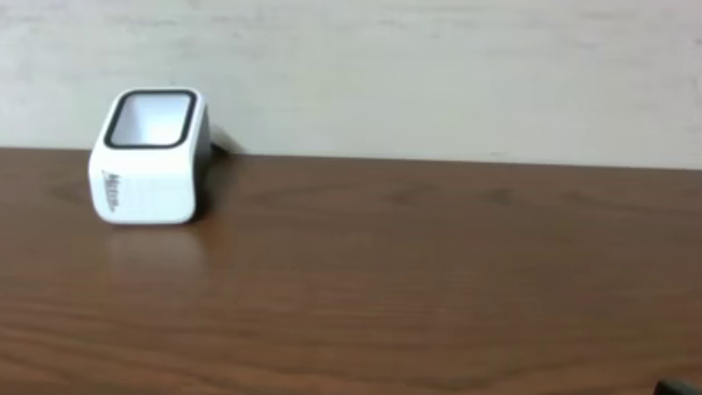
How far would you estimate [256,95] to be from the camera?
0.592 m

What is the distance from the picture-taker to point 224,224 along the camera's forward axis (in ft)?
1.602

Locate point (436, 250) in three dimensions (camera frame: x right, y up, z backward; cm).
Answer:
(6.8, -4.3, -45.0)

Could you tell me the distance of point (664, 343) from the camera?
1.152ft

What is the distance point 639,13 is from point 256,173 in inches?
15.24

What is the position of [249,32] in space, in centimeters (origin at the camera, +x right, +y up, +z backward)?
(-9.9, 16.0, -56.5)

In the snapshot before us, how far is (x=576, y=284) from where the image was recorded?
1.337 feet

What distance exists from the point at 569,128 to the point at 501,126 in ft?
0.222

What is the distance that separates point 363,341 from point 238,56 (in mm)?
342

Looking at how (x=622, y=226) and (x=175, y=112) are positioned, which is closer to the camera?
(x=622, y=226)

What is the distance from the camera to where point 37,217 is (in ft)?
1.631

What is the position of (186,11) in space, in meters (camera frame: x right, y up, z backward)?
(-0.159, 0.180, -0.561)

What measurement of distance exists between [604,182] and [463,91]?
0.540ft

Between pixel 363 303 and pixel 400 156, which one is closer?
pixel 363 303

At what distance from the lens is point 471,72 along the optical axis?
56.2 cm

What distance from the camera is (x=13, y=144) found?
25.26 inches

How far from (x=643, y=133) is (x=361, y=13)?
30.4cm

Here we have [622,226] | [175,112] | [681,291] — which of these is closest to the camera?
[681,291]

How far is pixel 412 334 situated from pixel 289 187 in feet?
0.775

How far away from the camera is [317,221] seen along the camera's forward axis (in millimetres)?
491

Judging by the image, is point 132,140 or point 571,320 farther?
point 132,140

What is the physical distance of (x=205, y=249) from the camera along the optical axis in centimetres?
45.1

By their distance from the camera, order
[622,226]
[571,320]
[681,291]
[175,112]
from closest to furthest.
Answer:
[571,320], [681,291], [622,226], [175,112]
